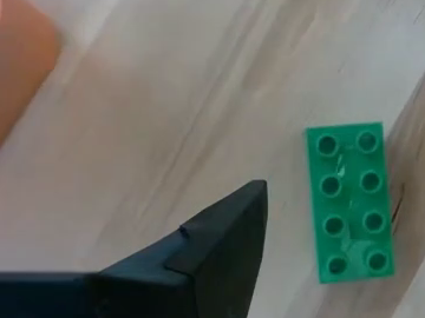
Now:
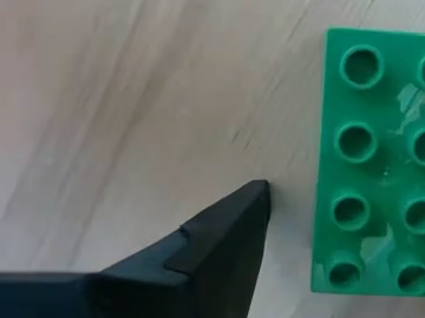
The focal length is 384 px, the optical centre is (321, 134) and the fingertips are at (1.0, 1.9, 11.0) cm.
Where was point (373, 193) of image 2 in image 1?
[346, 214]
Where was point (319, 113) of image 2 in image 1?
[308, 173]
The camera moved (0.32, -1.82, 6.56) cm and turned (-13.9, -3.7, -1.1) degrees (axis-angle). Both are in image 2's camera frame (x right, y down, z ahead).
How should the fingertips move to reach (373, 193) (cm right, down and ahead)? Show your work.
Same point in image 1: (346, 214)
Lens distortion: small
Corrected for the turn = (346, 214) rotated by (13.9, 3.7, 1.1) degrees = (370, 121)
Disparity in y = 121 - 193 = -72 px
Pixels from centre = 121 - 134 = -13 px
Depth = (focal length × move down - pixels from centre × move ahead) / disparity = (384 × (-1.82) - (-13) × 6.56) / (-72) = (-698.88 - (-85.28)) / (-72) = -613.6 / (-72) = 8.5 cm
Right of the camera = (x - centre x) × depth / focal length = (373 - 321) × 8.5 / 384 = 1.2 cm
Down from the camera = (y - centre y) × depth / focal length = (193 - 134) × 8.5 / 384 = 1.3 cm
From the fingertips = (right, down, depth) - fingertips = (1.2, 1.3, 8.5) - (1.0, 1.9, 11.0) = (0.2, -0.6, -2.5) cm
Is that point where the fingertips would close? maybe
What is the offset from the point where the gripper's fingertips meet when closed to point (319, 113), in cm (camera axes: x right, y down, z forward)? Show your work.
Same point in image 1: (308, 173)
Lens distortion: small
Corrected for the turn = (308, 173) rotated by (13.9, 3.7, 1.1) degrees = (333, 79)
Disparity in y = 79 - 113 = -34 px
Pixels from centre = 79 - 134 = -55 px
Depth = (focal length × move down - pixels from centre × move ahead) / disparity = (384 × (-1.82) - (-55) × 6.56) / (-34) = (-698.88 - (-360.8)) / (-34) = -338.08 / (-34) = 9.9 cm
Right of the camera = (x - centre x) × depth / focal length = (319 - 321) × 9.9 / 384 = -0.1 cm
Down from the camera = (y - centre y) × depth / focal length = (113 - 134) × 9.9 / 384 = -0.5 cm
From the fingertips = (right, down, depth) - fingertips = (-0.1, -0.5, 9.9) - (1.0, 1.9, 11.0) = (-1.1, -2.4, -1.1) cm
Is that point where the fingertips would close? no
